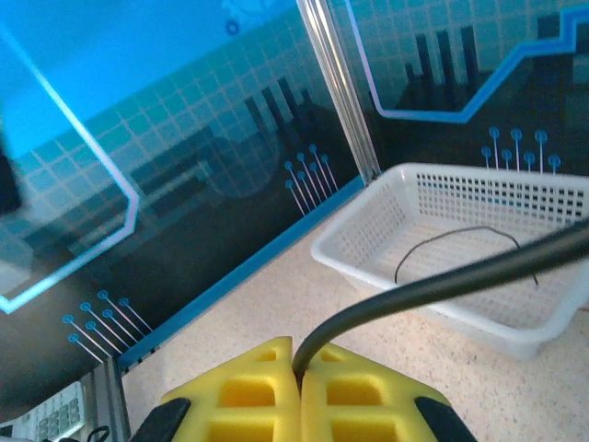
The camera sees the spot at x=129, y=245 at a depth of 69.0 cm.
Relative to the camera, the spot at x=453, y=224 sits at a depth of 62.2 cm.
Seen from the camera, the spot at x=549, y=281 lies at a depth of 47.1 cm.
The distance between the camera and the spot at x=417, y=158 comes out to 78.2 cm.
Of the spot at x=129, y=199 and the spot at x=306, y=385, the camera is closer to the spot at x=306, y=385.
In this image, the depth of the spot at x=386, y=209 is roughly 65.3 cm.
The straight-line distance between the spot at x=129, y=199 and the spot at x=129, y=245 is 9.1 cm.
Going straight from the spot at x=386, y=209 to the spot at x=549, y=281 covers 26.9 cm.
